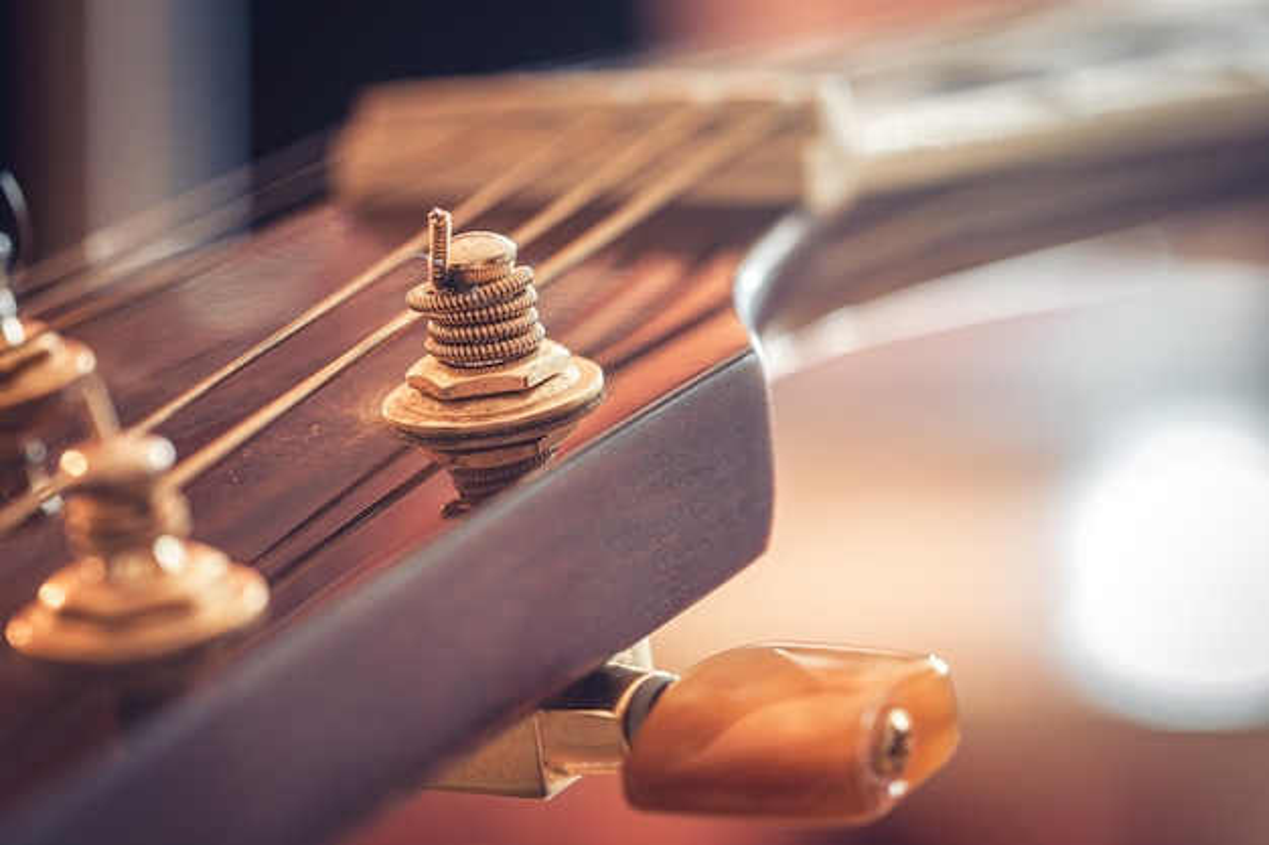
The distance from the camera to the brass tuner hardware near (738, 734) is 15.1 cm.
